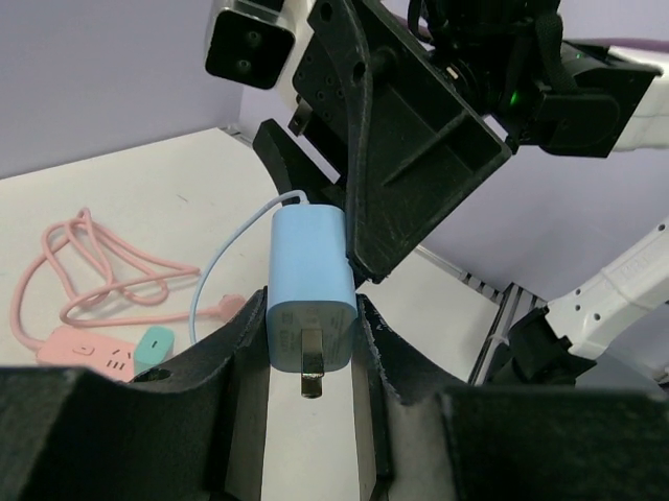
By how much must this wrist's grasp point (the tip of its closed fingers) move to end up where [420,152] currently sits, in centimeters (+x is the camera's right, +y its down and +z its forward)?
(3.9, -5.5, 0.3)

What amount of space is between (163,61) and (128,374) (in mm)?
548

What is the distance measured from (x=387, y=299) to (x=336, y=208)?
0.525 m

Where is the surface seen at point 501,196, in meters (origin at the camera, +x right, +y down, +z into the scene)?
(0.301, -0.101, 0.731)

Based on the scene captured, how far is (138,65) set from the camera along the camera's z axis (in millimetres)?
666

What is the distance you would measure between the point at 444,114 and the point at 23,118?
25.18 inches

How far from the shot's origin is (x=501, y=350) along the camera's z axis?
24.77 inches

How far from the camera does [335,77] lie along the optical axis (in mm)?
191

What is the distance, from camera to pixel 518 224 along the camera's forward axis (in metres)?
0.736

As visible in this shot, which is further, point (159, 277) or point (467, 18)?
point (159, 277)

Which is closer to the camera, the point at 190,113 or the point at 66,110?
the point at 66,110

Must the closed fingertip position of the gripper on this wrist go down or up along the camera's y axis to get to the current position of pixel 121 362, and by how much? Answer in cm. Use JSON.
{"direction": "down", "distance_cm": 9.4}

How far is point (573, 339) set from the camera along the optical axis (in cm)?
44.3

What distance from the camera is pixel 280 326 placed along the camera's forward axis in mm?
119

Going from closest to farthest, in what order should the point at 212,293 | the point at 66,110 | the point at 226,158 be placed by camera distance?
the point at 212,293 → the point at 66,110 → the point at 226,158

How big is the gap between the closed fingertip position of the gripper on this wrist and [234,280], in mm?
454

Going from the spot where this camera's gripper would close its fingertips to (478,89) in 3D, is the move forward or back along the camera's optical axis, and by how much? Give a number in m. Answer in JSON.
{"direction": "forward", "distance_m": 0.062}

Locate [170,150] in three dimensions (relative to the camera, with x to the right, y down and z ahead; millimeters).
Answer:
(-310, -196, 778)

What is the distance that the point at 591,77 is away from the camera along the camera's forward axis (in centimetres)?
22.7

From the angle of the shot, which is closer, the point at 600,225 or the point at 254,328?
the point at 254,328

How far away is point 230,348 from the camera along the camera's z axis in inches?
3.69

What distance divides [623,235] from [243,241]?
0.616 metres

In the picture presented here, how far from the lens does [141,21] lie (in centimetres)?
62.8

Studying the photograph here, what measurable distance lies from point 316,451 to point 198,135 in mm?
909

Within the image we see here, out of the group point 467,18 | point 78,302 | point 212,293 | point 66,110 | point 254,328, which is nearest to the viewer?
point 254,328

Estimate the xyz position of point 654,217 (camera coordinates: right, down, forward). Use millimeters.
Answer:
(499, -55, 626)

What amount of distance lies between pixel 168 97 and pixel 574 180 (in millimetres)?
726
